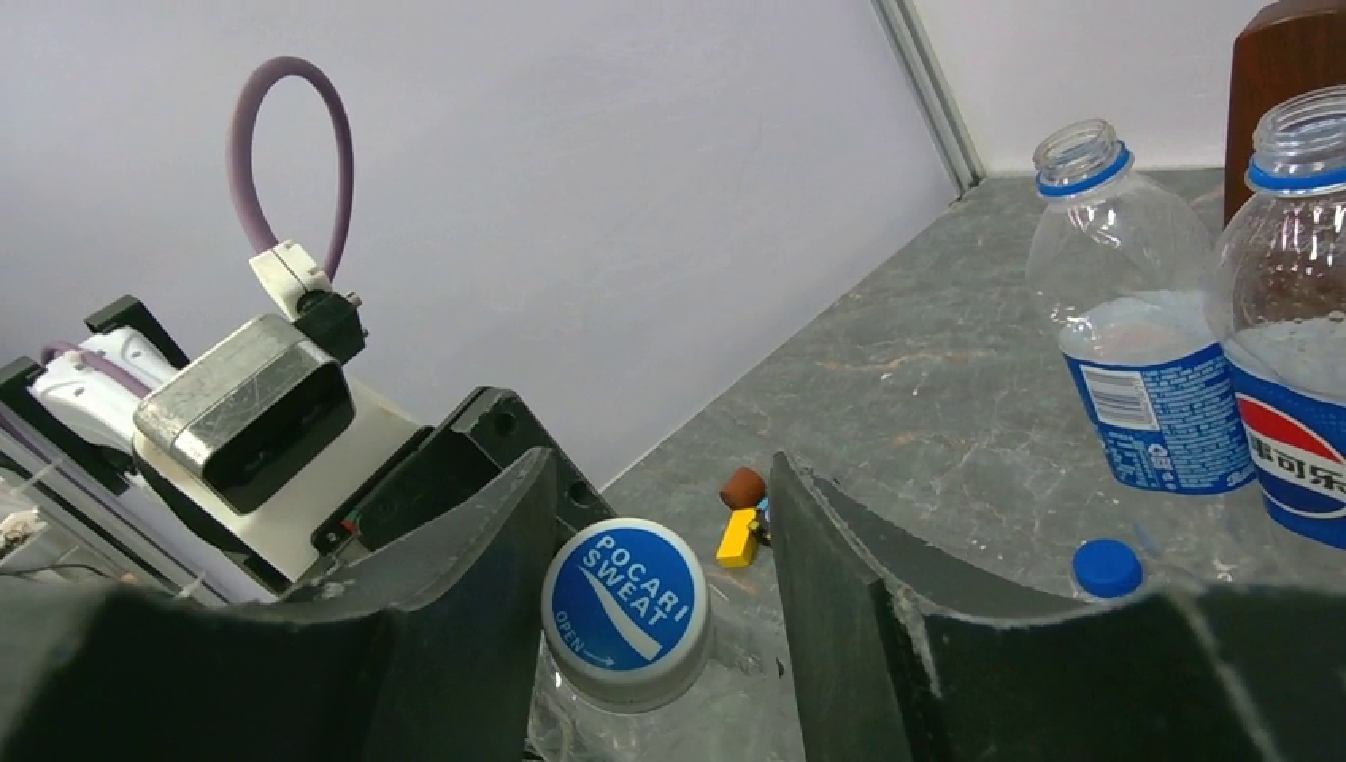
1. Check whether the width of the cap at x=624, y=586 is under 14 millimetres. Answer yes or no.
No
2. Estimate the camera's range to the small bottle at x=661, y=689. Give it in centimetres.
11.3
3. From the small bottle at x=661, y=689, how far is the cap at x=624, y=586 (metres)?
0.018
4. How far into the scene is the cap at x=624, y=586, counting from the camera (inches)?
4.6
